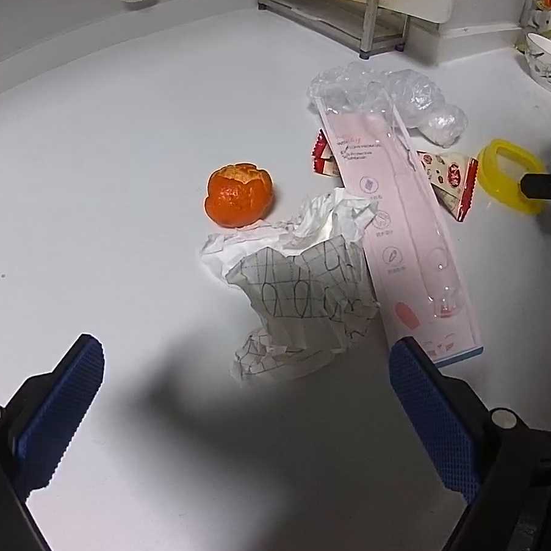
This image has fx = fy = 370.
Is it left or right that the long pink flat package needs to move in order to be horizontally centred in the image?
left

The orange mandarin peel is fixed in place; which horizontal direction should the long pink flat package be shifted to reach it?
left

Does the orange mandarin peel stay within the width that fits between gripper fingers opened to 2.2 centimeters? Write 1 for yes and 0 for no.
0

